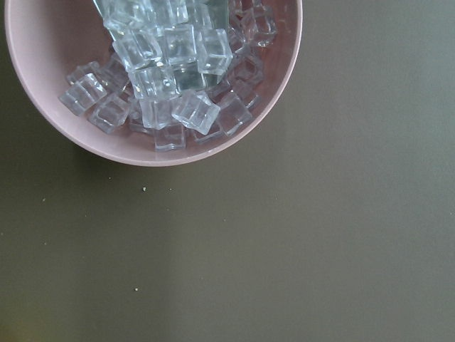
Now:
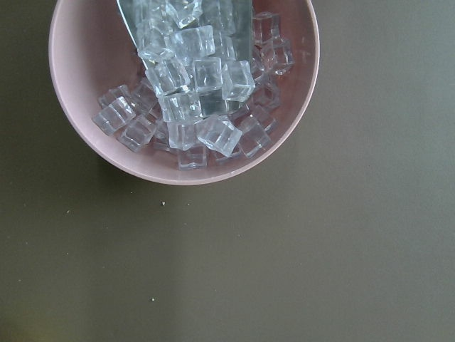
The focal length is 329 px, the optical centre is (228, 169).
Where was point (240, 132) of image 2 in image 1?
[218, 108]
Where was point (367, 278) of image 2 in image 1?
[360, 262]
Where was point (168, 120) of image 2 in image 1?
[140, 96]
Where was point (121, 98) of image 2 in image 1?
[90, 75]
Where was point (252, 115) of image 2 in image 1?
[232, 91]
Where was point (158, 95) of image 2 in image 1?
[127, 69]
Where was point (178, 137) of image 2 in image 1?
[152, 115]
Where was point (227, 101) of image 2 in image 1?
[203, 75]
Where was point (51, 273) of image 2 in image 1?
[29, 264]
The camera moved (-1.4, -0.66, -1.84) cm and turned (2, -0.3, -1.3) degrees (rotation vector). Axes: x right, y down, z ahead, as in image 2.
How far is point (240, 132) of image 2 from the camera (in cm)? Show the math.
Match in image 1: (218, 108)
Lens distortion: small
Without the rotation = (218, 108) rotated by (-2, 0.3, 1.3) degrees = (221, 120)
Disparity in x = 221 − 240 = -19 px
Pixels from centre = 221 − 228 = -7 px
Depth = (focal length × move right − pixels from centre × move ahead) ÷ disparity = (329 × (-1.4) − (-7) × (-1.84)) ÷ (-19) = (-460.6 − 12.88) ÷ (-19) = -473.48 ÷ (-19) = 24.9 cm
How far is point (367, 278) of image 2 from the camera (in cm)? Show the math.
Match in image 1: (360, 262)
Lens distortion: small
Without the rotation = (360, 262) rotated by (-2, 0.3, 1.3) degrees = (361, 278)
Disparity in x = 361 − 367 = -6 px, too small to triangulate
Depth by eye ≈ 33.9 cm
